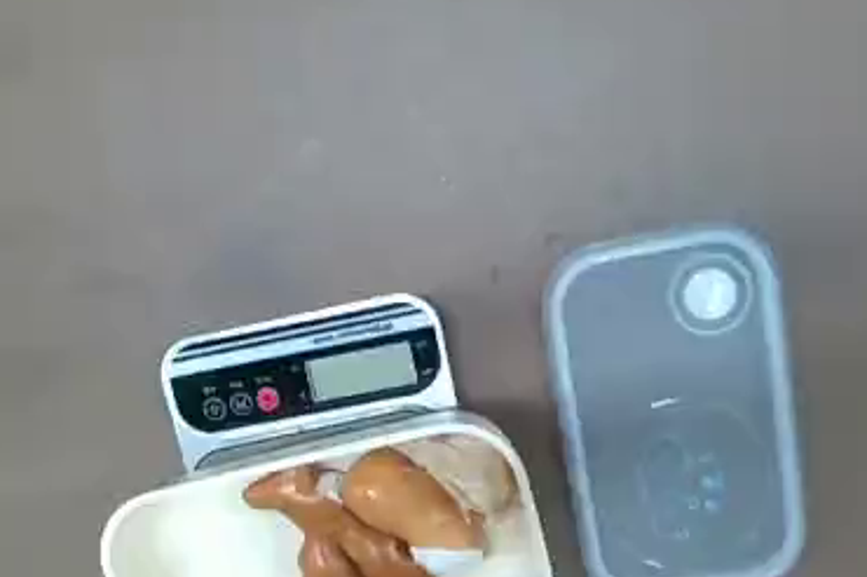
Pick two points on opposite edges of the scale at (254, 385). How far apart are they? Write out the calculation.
Actual size ≈ 14.7 cm
Opposite edges: (168, 409), (444, 342)
Apparent size = √((444 - 168)² + (409 - 342)²) = 284 px
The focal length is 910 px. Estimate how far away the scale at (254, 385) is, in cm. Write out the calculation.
Distance from the camera = focal length · actual size / apparent size = 910 · 14.7 / 284 = 47.1 cm
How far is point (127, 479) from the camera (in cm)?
50.1
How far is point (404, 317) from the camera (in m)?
0.45
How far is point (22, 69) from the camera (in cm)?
45.6
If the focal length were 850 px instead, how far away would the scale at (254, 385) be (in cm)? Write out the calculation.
Distance from the camera = focal length · actual size / apparent size = 850 · 14.7 / 284 = 44.0 cm
